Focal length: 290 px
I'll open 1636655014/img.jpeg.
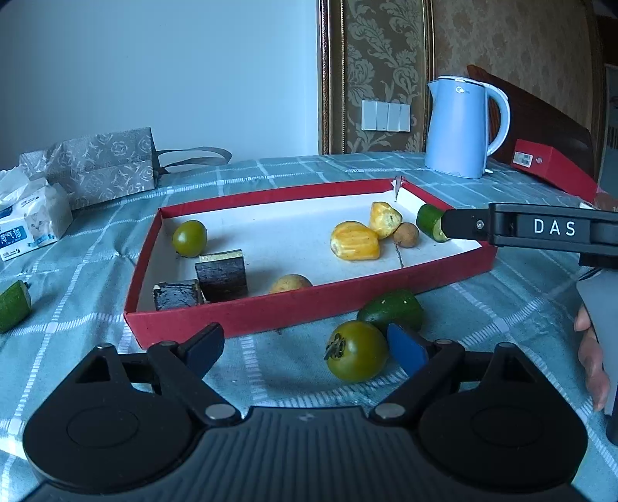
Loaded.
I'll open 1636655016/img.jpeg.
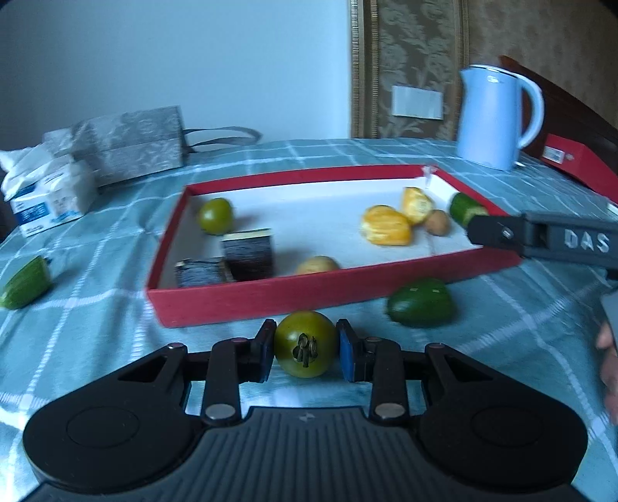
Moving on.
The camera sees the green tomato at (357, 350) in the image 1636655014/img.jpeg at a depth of 14.1 cm.
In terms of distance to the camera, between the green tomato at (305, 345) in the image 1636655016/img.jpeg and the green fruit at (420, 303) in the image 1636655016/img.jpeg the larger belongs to the green fruit.
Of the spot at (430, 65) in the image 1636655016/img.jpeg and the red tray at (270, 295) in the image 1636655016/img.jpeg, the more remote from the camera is the spot at (430, 65) in the image 1636655016/img.jpeg.
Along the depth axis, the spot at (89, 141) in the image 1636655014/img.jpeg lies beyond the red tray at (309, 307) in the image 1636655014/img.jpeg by 18.8 cm.
